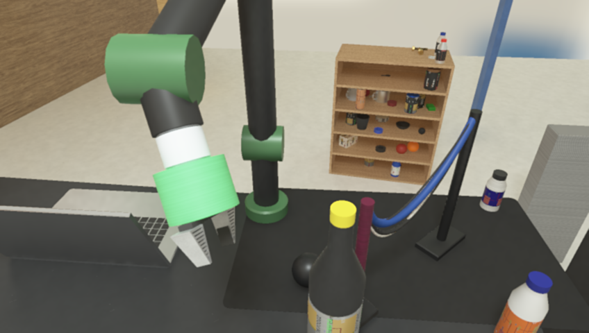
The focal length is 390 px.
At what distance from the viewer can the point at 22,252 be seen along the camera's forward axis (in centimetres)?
76.0

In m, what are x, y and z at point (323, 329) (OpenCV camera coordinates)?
(0.039, 0.222, 0.526)

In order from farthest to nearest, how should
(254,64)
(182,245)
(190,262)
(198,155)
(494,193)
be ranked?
(494,193) > (190,262) > (254,64) > (198,155) > (182,245)

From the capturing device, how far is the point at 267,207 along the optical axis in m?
0.88

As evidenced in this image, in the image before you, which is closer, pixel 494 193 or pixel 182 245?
pixel 182 245

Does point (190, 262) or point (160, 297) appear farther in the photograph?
point (190, 262)

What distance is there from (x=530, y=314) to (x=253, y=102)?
56.6cm

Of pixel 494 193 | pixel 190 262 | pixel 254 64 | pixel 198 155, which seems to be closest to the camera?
pixel 198 155

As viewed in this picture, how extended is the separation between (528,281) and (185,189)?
1.624 feet

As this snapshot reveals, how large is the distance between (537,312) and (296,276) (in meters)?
0.38

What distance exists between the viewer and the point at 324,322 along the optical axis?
517 millimetres

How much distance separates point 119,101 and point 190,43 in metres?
0.10

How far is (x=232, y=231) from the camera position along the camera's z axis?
476mm

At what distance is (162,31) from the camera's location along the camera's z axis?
420mm

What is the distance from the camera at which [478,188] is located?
97.48 inches

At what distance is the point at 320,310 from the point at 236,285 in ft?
0.89

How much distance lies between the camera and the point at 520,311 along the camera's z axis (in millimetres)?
565

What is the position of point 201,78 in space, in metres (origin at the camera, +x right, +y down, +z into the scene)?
(-0.109, -0.103, 0.454)

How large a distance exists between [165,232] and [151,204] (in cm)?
11.9

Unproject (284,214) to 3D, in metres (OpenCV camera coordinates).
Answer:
(-0.023, 0.112, 0.896)

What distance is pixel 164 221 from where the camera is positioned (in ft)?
2.87

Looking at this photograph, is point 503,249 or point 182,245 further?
point 503,249

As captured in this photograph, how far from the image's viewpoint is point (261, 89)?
2.362ft
